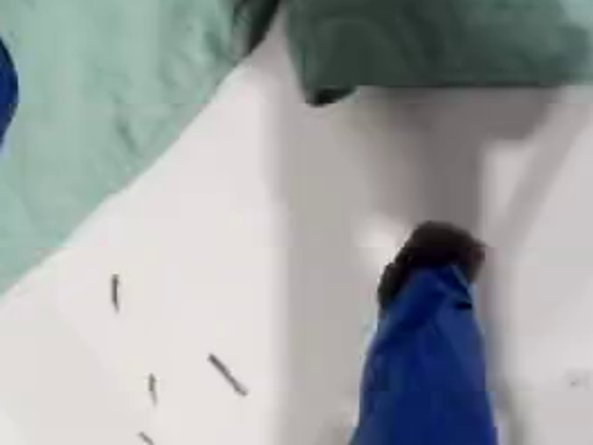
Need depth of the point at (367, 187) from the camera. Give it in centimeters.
~28.8 cm.
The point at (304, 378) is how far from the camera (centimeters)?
~31.2 cm.
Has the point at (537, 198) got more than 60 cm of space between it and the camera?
No.
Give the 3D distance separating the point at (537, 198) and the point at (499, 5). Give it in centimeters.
~4.9 cm.
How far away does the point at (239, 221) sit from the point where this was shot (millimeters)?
~302 mm.
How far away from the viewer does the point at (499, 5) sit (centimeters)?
~25.8 cm.
